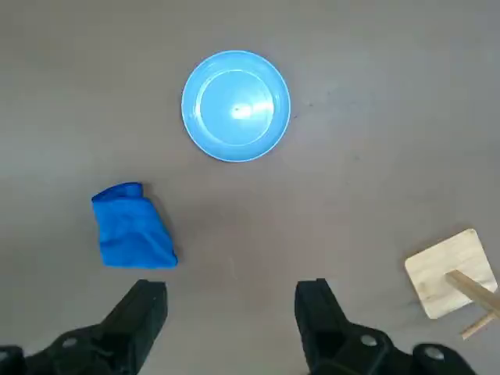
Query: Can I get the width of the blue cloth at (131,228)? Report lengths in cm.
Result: 12.4 cm
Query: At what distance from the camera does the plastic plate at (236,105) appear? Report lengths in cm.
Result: 56.3 cm
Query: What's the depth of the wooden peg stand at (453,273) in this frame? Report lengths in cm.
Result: 62.2 cm
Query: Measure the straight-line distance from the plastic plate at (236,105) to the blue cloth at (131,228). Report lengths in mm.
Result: 307 mm
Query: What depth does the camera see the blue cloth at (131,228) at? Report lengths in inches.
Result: 22.7 in
